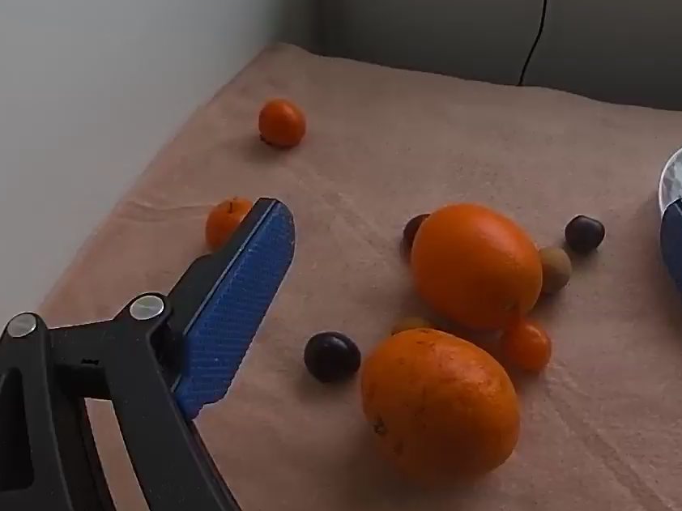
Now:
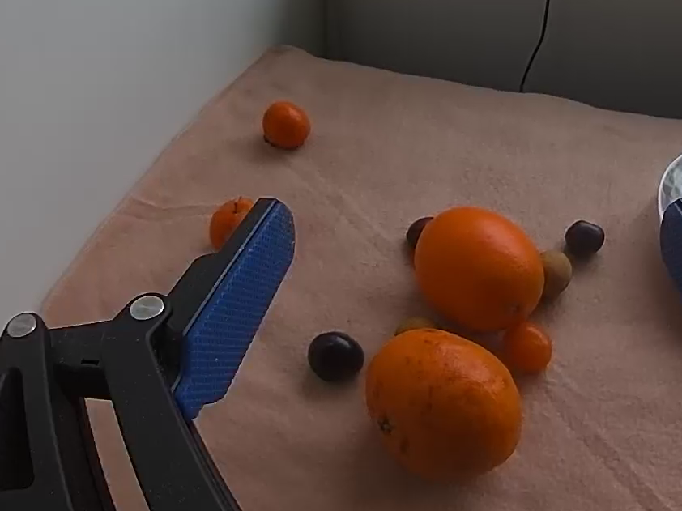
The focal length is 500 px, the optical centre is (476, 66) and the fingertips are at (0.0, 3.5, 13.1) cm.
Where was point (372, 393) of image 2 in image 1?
[366, 395]
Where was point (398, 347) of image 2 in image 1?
[391, 348]
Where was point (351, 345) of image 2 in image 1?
[347, 345]
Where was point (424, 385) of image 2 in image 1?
[417, 386]
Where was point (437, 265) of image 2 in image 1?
[433, 263]
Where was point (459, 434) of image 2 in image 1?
[454, 436]
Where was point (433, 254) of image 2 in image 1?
[429, 252]
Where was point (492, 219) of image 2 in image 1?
[488, 216]
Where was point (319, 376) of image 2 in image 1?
[315, 377]
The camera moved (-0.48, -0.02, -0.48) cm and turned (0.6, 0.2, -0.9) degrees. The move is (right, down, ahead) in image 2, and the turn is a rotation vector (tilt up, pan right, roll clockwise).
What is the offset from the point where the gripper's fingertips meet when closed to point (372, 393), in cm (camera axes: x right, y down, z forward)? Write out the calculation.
Match in image 1: (366, 395)
Lens distortion: too large to triangulate
Estimated depth ≈ 16.7 cm
Right of the camera ≈ -4.2 cm
Down from the camera ≈ 13.2 cm
Offset = (right, down, depth) - fingertips = (-4.2, 13.2, 16.7) - (0.0, 3.5, 13.1) = (-4.2, 9.7, 3.6) cm
Between the fingers? no
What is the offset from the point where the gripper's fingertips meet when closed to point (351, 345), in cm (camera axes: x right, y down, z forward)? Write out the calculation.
Match in image 1: (347, 345)
Lens distortion: too large to triangulate
Estimated depth ≈ 21.0 cm
Right of the camera ≈ -6.1 cm
Down from the camera ≈ 13.5 cm
Offset = (right, down, depth) - fingertips = (-6.1, 13.5, 21.0) - (0.0, 3.5, 13.1) = (-6.1, 10.0, 7.9) cm
Between the fingers? no
